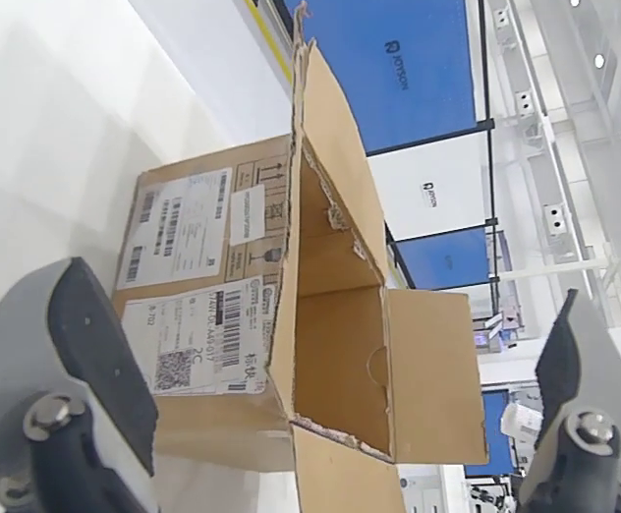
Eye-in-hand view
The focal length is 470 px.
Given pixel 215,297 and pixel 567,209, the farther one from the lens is pixel 567,209.
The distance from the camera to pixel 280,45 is 2.66 m.
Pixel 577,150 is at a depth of 6.52 m.
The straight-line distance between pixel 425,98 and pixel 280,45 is 0.98 m.
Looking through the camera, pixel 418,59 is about 2.74 m away.
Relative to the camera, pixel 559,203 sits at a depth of 6.25 m.
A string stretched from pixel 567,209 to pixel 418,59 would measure 4.46 m.
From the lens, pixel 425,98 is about 2.98 m away.
